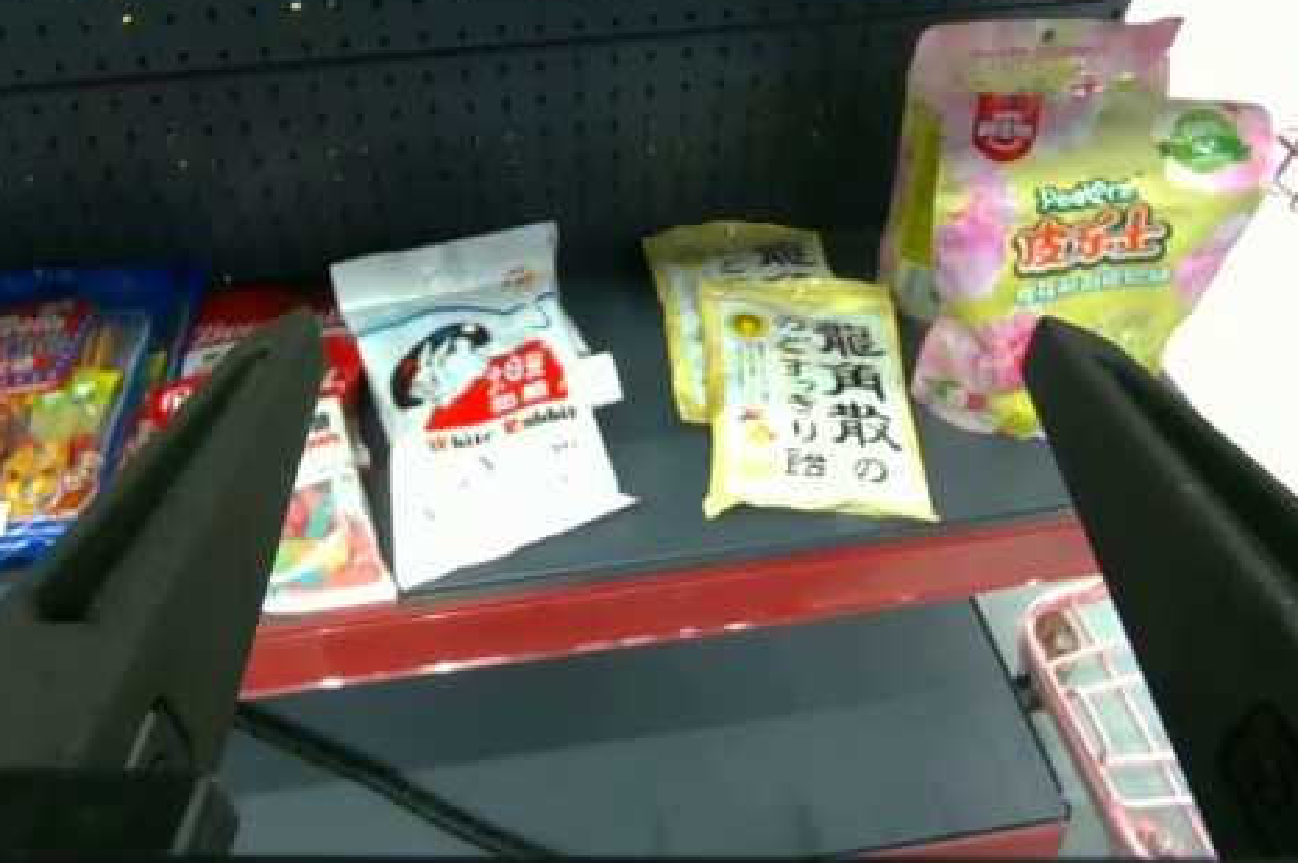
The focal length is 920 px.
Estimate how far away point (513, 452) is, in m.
0.518
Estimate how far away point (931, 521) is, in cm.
52.2
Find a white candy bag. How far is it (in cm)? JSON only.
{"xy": [486, 379], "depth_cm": 54.0}
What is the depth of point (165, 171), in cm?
59.4
